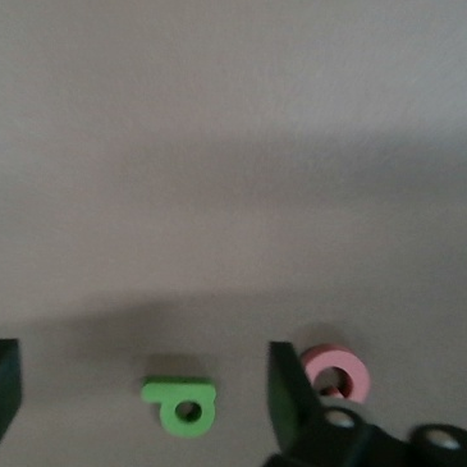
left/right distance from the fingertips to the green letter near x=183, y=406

Right 1.4 centimetres

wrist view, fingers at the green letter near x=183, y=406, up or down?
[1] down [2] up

1

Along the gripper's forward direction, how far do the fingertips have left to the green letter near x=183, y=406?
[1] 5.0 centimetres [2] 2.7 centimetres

1

